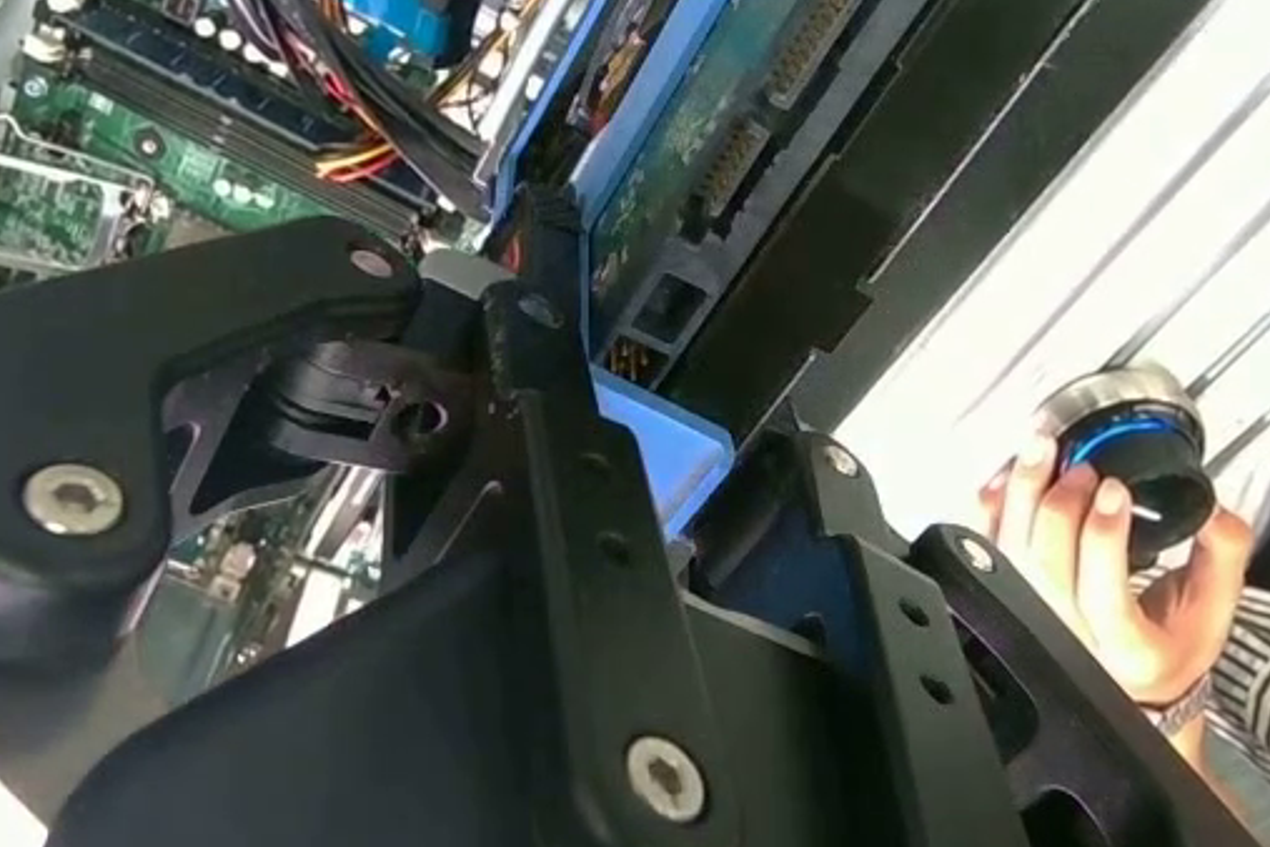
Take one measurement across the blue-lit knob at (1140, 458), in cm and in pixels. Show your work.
Real span ≈ 7.7 cm
Endpoints: (1084, 376), (1193, 535)
Span in the image = sqrt((1193 - 1084)^2 + (535 - 376)^2) = 193 px
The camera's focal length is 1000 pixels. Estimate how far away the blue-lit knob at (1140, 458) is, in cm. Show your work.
Distance from the camera = focal length * real span / span in the image = 1000 * 7.7 / 193 = 39.9 cm
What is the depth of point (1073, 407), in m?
0.42
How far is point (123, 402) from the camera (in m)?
0.07
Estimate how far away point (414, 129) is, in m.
0.29
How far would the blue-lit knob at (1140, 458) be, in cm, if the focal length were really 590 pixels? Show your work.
Distance from the camera = focal length * real span / span in the image = 590 * 7.7 / 193 = 23.5 cm
